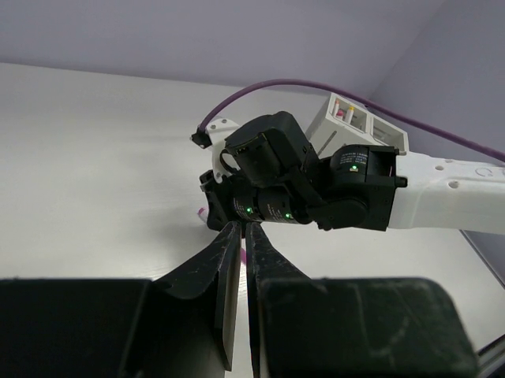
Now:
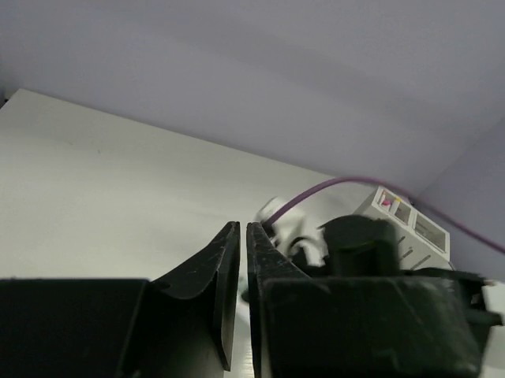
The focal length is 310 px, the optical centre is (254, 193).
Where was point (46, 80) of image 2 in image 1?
out of view
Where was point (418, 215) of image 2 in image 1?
[374, 119]
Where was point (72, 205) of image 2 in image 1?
out of view
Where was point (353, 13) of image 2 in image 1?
out of view
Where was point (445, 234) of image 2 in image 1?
[403, 134]
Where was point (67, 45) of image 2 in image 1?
out of view
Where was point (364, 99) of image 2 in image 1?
out of view
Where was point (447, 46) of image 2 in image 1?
out of view
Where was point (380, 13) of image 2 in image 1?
out of view
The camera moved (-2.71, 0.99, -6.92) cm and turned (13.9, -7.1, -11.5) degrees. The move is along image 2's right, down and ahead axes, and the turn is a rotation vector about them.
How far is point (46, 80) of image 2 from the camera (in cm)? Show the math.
Match in image 1: out of view, so can't triangulate
Depth by eye ~ 64.3 cm
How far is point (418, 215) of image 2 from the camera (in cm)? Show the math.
Match in image 1: (374, 119)
Lens distortion: small
Without the rotation = (374, 119) rotated by (-13.9, 7.1, 11.5) degrees = (423, 223)
Parallax in y = 223 - 215 = 8 px, too small to triangulate
Depth by eye ~ 69.2 cm
